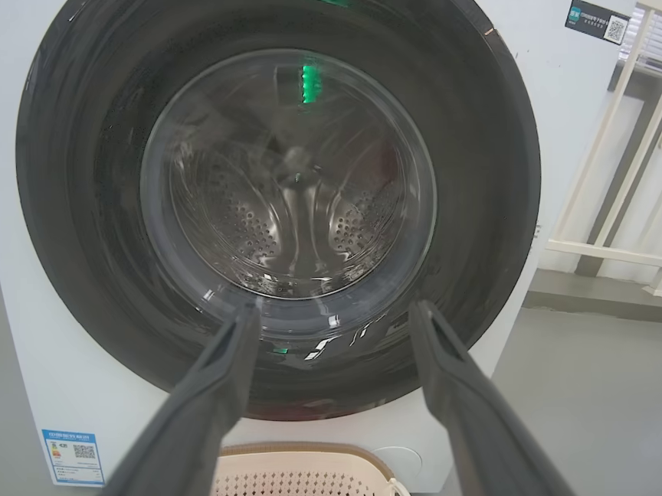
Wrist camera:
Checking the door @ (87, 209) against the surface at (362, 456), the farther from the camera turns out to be the surface at (362, 456).
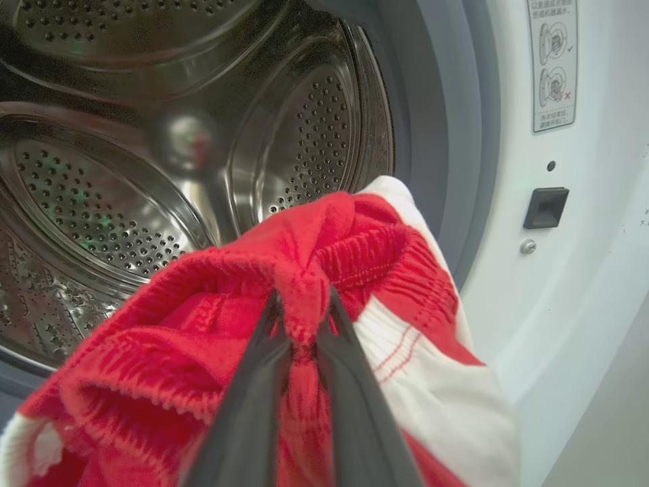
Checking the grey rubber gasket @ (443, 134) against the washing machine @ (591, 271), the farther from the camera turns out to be the washing machine.
